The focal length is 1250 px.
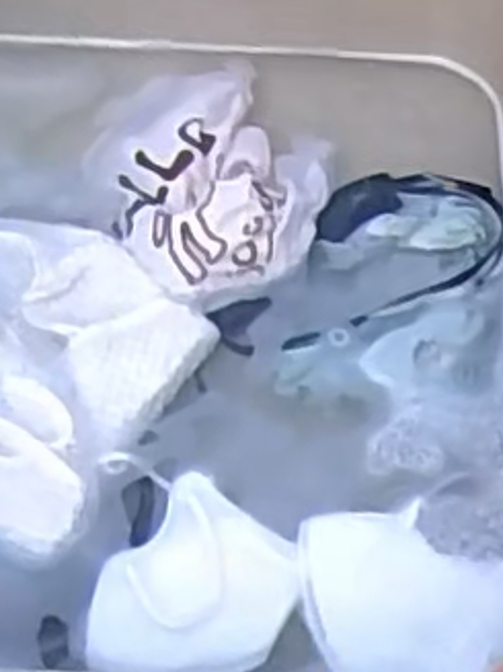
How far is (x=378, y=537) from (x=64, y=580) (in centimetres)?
16.3

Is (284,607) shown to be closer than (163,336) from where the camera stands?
Yes

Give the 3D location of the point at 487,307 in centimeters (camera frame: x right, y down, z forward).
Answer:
(14.1, -1.8, 75.8)

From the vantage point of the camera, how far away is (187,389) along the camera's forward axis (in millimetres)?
744

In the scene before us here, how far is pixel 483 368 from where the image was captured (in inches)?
28.88

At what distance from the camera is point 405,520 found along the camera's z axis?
0.678m

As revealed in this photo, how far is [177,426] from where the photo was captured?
703 millimetres

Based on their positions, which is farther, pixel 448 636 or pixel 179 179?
pixel 179 179

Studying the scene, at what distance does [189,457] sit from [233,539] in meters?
0.054

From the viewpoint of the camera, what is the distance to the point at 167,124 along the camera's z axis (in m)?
0.838

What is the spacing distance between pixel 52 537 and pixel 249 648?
11.6 centimetres

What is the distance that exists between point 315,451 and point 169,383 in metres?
0.094

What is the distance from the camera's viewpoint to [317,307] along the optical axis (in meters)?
0.765

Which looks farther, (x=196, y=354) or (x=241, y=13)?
(x=241, y=13)

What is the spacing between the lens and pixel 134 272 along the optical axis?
30.11 inches

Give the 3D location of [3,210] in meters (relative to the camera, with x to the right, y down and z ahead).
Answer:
(-0.159, -0.080, 0.795)

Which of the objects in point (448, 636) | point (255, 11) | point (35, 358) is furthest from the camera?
point (255, 11)

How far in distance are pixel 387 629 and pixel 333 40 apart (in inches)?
16.57

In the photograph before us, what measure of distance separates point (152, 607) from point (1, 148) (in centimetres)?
37.1

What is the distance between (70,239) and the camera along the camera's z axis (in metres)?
0.781

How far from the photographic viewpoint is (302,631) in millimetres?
643

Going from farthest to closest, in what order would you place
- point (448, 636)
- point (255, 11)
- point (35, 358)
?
point (255, 11) > point (35, 358) > point (448, 636)

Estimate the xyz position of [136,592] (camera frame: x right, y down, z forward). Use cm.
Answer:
(-5.7, 12.6, 64.3)
